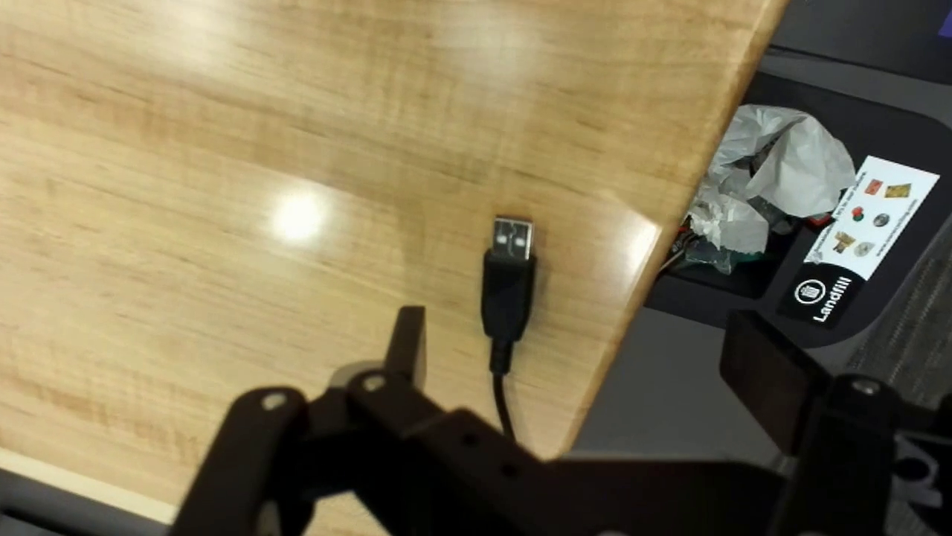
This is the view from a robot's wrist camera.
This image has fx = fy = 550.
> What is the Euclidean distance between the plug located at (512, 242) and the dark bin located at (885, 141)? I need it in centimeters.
Looks like 58.6 cm.
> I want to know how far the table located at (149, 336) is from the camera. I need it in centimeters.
22.3 cm, roughly.
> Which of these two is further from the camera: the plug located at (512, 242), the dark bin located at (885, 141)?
The dark bin is further away.
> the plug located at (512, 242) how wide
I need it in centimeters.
roughly 1.6 cm
